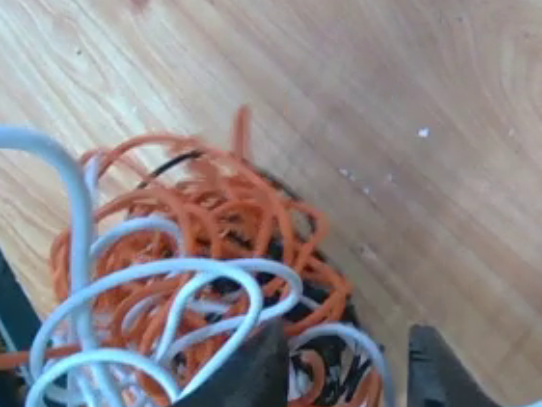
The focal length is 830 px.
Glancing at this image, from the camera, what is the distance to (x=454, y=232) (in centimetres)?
19.4

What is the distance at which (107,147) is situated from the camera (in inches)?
11.82

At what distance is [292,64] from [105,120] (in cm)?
9.1

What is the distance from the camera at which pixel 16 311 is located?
0.345 meters

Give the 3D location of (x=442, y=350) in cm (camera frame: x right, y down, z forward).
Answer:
(2.7, 2.3, 12.7)

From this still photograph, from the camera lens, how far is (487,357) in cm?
18.1

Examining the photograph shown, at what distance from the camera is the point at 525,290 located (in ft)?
0.582

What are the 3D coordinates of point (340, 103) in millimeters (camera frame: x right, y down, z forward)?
(20, -27, 228)

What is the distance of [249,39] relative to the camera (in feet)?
0.853

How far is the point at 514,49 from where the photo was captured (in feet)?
0.630

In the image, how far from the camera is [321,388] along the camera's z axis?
190 millimetres

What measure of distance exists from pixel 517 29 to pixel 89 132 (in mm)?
172

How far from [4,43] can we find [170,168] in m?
0.140

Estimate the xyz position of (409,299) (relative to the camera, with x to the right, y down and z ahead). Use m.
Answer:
(0.034, 0.024, 0.199)

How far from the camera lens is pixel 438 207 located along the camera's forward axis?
19.8 cm
